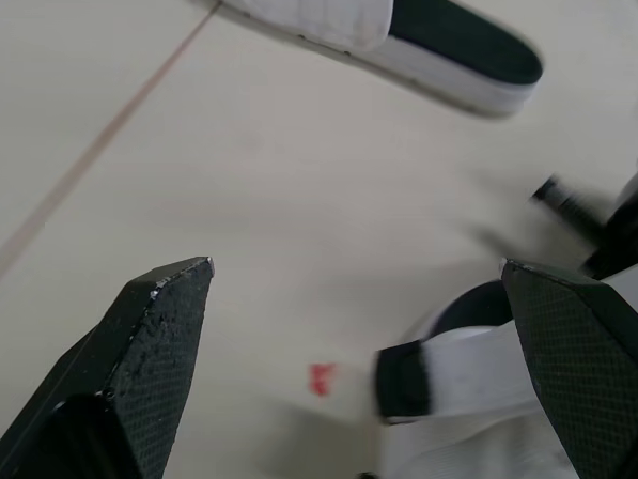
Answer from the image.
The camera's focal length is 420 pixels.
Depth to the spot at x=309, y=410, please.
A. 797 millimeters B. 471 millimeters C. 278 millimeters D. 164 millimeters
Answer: D
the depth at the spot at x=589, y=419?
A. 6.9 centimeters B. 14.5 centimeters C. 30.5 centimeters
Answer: A
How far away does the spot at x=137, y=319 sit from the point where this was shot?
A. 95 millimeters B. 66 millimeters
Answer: B
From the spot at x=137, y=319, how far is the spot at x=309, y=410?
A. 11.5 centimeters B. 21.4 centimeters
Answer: A
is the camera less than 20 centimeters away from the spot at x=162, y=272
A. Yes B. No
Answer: A
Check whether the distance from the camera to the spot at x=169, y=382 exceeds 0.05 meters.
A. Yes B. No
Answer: A
